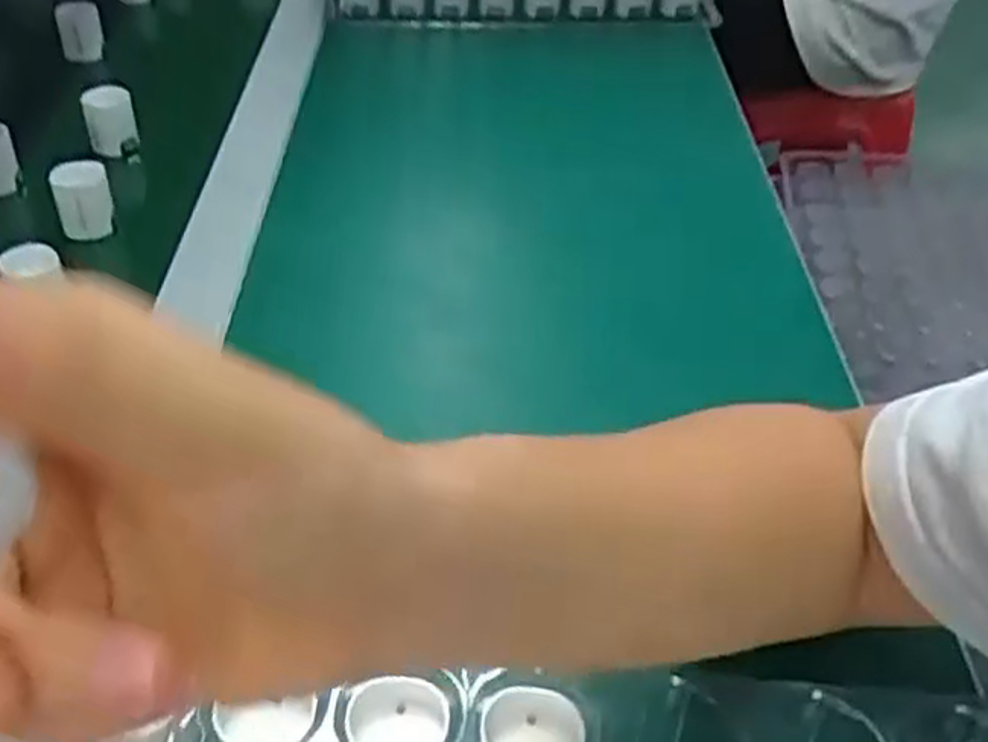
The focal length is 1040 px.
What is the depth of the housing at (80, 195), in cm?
60.0
